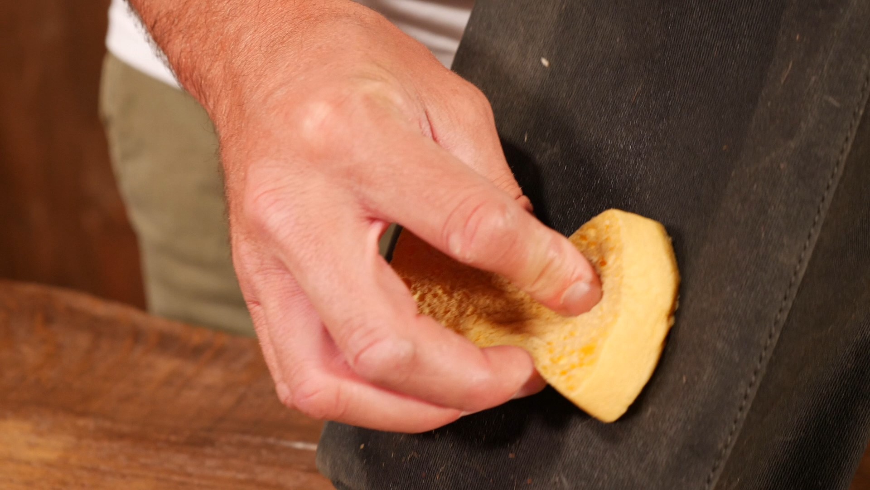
**How far away does the natural sea sponge located at 552,337 sit from the point where this was shot?
a) 216.1 centimetres
b) 66.6 centimetres
c) 120.0 centimetres
d) 37.0 centimetres**
d

